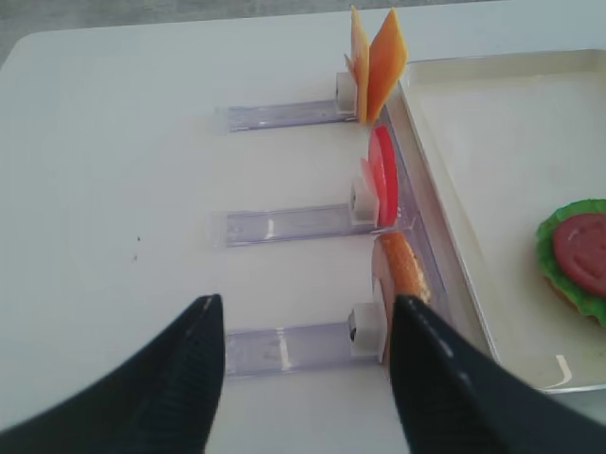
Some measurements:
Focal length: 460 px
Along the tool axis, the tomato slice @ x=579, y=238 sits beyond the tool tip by 8 in.
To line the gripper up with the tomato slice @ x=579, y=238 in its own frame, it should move 8 in right and 3 in down.
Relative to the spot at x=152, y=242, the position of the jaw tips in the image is lower.
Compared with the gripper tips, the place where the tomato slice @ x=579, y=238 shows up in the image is higher.
